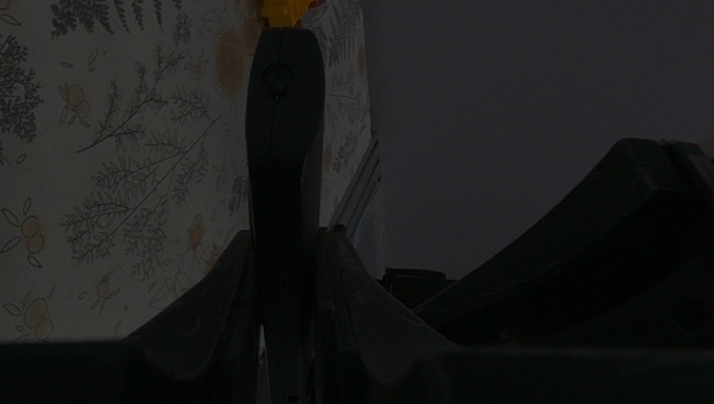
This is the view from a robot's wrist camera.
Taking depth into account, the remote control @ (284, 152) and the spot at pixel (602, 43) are 70.7 centimeters apart.
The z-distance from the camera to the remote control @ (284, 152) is 9.4 centimeters.
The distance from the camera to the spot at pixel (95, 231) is 26.5 centimeters.
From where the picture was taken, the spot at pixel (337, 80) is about 63.3 centimeters away.
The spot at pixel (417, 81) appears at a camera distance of 78.5 centimeters.
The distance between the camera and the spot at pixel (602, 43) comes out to 70.8 centimeters.
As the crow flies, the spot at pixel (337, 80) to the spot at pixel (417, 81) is 18.4 centimeters.
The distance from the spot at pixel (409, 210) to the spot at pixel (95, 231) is 66.2 centimeters.
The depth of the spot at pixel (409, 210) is 89.6 centimeters.
